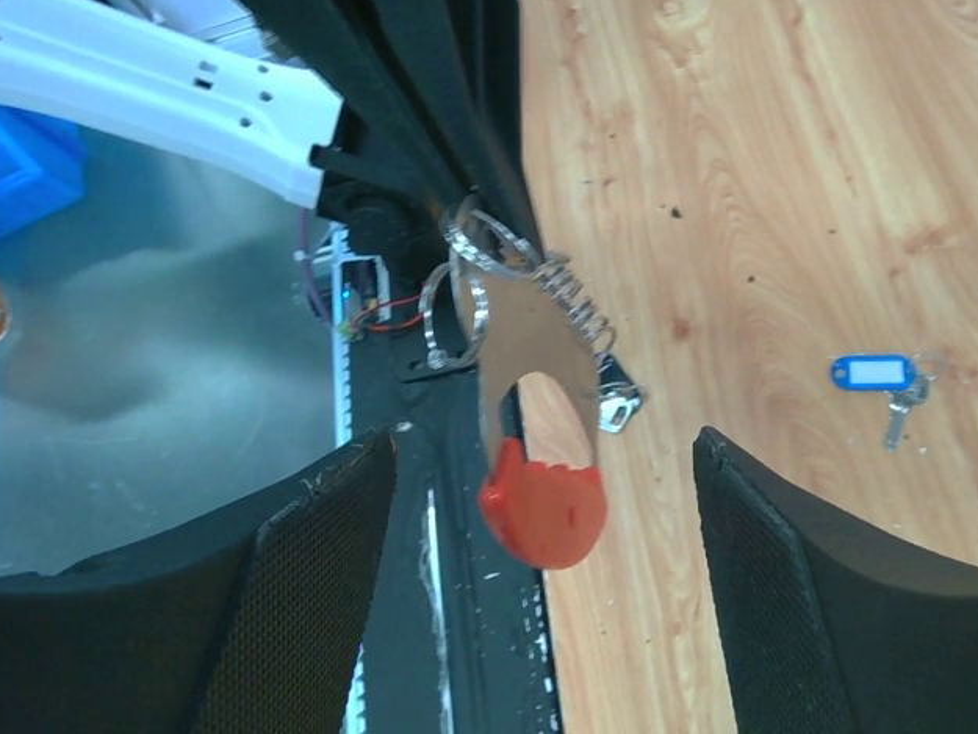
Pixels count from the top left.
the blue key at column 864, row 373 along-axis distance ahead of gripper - 17.6 centimetres.
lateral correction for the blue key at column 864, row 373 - Right.
